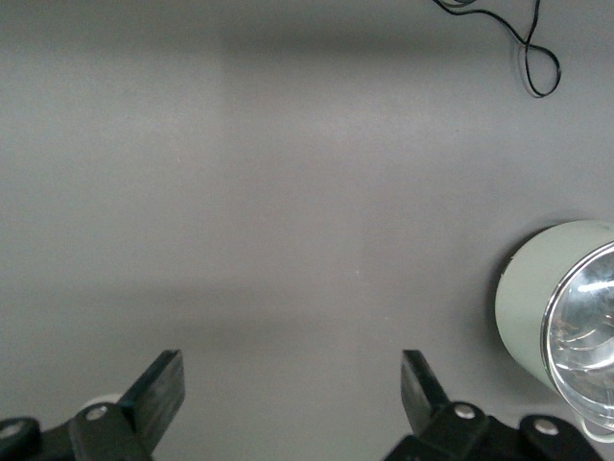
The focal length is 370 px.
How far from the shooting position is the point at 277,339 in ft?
1.884

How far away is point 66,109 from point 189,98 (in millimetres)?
175

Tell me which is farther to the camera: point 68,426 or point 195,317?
point 195,317

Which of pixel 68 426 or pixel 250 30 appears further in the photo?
pixel 250 30

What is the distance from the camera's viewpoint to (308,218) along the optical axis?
549 mm

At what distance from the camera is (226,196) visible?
0.542 m

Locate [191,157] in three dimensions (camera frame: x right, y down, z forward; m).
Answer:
(-0.170, -0.106, 0.534)

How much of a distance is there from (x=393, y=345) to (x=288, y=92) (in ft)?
1.349

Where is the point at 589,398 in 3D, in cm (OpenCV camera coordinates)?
(34.8, 20.6, 45.7)

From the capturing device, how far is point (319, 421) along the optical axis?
0.595 m

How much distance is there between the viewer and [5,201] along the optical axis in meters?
0.537

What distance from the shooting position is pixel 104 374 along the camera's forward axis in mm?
576

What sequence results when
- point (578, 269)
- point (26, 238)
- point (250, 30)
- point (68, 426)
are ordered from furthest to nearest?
point (26, 238) > point (250, 30) > point (578, 269) > point (68, 426)

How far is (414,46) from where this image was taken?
0.520 metres

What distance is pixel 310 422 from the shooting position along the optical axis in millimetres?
595

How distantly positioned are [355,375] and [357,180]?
30.4 centimetres

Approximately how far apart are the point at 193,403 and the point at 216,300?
0.176 meters

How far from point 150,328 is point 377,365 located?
0.358 meters

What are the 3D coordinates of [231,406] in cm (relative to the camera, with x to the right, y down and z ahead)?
(-12.4, 27.8, 58.8)

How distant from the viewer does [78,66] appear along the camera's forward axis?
514 mm

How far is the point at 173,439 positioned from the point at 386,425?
344 millimetres

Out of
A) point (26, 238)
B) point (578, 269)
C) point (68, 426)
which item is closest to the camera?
point (68, 426)
